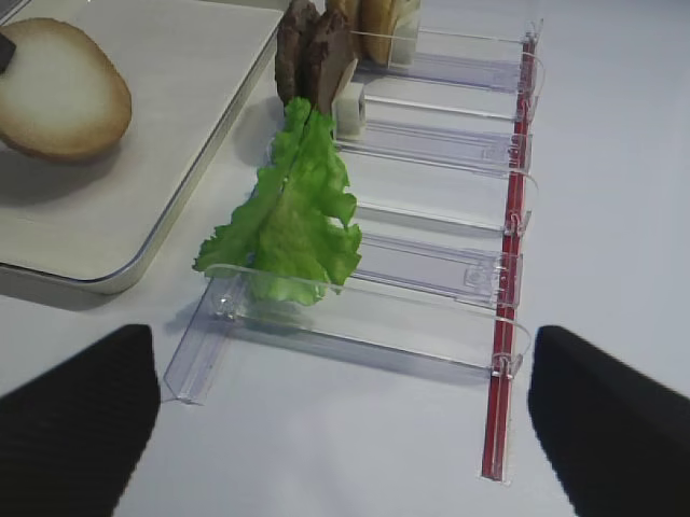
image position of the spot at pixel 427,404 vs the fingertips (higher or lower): Lower.
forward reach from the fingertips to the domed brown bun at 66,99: 25.2 centimeters.
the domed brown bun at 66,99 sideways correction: Left 18.1 centimeters.
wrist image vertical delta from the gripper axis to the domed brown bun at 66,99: Up 2.7 centimeters.
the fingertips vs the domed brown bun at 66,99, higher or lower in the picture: Lower.
